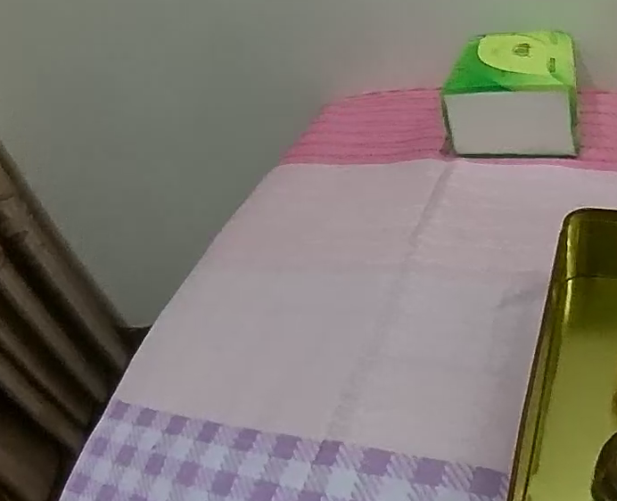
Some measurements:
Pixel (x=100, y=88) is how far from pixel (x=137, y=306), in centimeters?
about 49.4 centimeters

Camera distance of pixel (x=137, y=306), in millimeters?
about 1079 millimeters

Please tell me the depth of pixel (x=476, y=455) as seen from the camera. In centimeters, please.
about 21.7 centimeters

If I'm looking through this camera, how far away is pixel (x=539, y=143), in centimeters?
about 37.6 centimeters

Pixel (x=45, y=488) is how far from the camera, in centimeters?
about 94.2 centimeters

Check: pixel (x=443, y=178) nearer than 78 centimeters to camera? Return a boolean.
true

